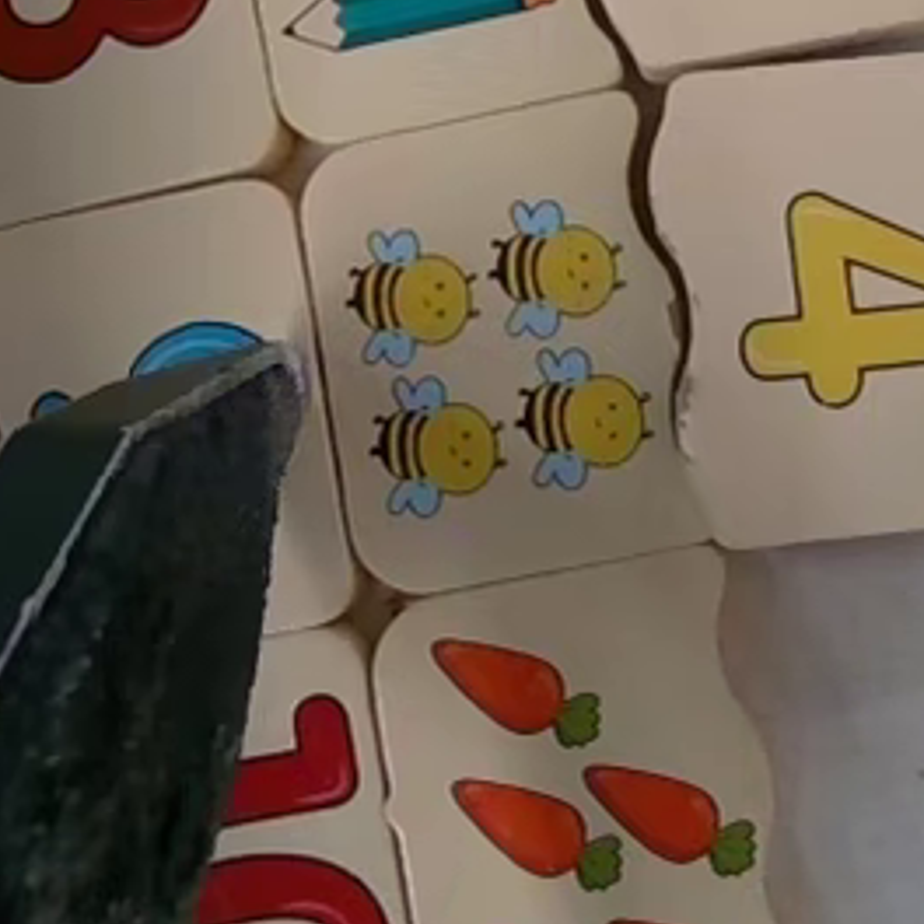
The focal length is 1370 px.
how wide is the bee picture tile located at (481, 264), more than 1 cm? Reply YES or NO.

YES

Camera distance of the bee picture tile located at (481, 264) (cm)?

about 10.6 cm

